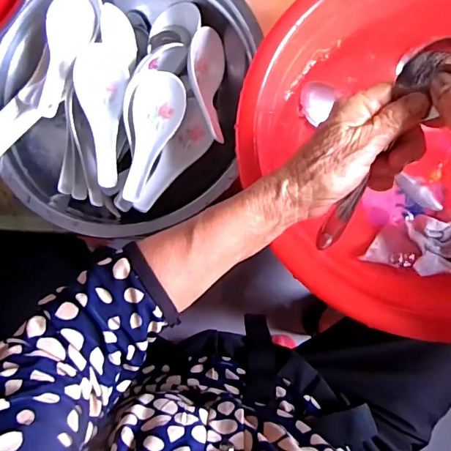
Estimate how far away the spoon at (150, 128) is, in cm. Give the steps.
Opposite edges: (151, 70), (136, 201)
Real span parallel to the image plane ~ 11.9 cm
Span in the image = sqrt((151 - 136)**2 + (201 - 70)**2) = 132 px
Focal length ~ 440 px
Distance from the camera = focal length * real span / span in the image = 440 * 11.9 / 132 = 39.7 cm
